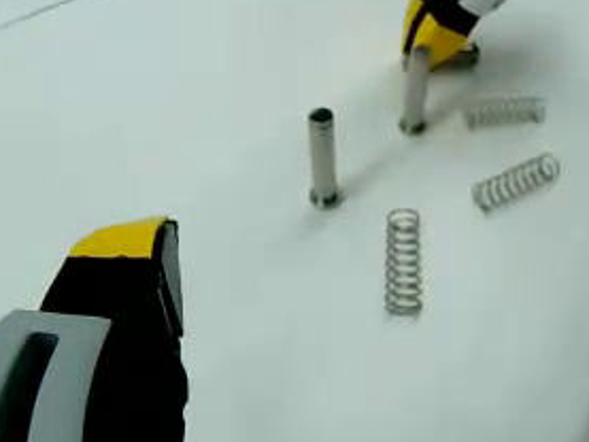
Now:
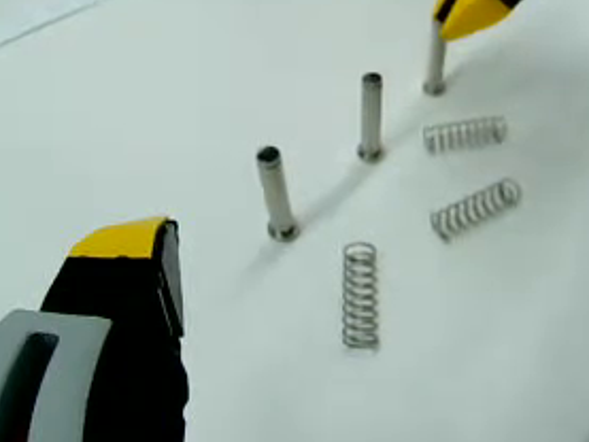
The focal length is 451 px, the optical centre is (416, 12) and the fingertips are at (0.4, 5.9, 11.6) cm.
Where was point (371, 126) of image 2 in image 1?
[414, 99]
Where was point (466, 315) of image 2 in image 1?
[505, 284]
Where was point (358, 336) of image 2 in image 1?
[400, 302]
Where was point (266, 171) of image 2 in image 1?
[317, 132]
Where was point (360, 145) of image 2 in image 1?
[402, 118]
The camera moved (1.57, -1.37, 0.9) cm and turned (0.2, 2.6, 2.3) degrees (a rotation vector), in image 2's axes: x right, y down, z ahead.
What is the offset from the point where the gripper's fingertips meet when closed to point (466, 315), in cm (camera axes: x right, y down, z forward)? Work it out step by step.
Match in image 1: (505, 284)
Lens distortion: too large to triangulate
Estimated depth ≈ 17.7 cm
Right of the camera ≈ 2.4 cm
Down from the camera ≈ 14.3 cm
From the fingertips = (right, down, depth) − fingertips = (2.4, 14.3, 17.7) − (0.4, 5.9, 11.6) = (2.0, 8.4, 6.1) cm
Between the fingers? no
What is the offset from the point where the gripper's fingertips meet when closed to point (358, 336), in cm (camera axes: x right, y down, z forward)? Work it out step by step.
Match in image 1: (400, 302)
Lens distortion: too large to triangulate
Estimated depth ≈ 16.3 cm
Right of the camera ≈ -2.6 cm
Down from the camera ≈ 14.5 cm
From the fingertips = (right, down, depth) − fingertips = (-2.6, 14.5, 16.3) − (0.4, 5.9, 11.6) = (-3.0, 8.6, 4.7) cm
Between the fingers? no
